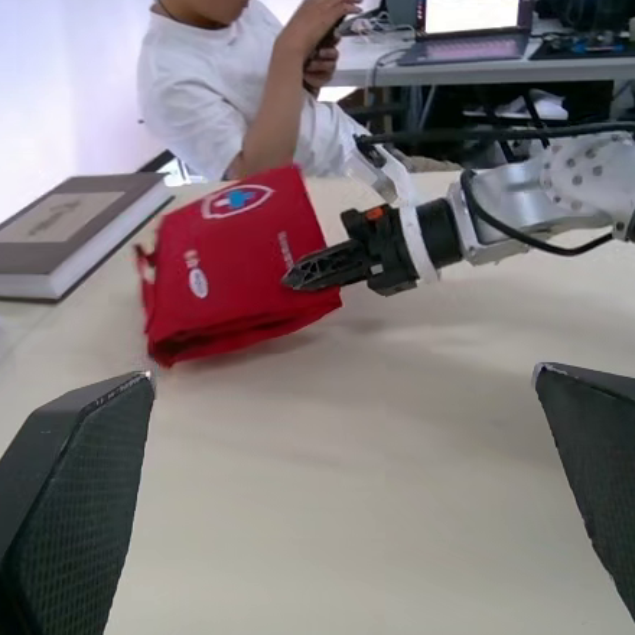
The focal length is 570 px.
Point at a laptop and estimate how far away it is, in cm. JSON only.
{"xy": [500, 35], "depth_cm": 133.4}
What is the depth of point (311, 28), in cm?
91.1
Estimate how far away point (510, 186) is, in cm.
35.6
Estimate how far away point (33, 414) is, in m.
0.077
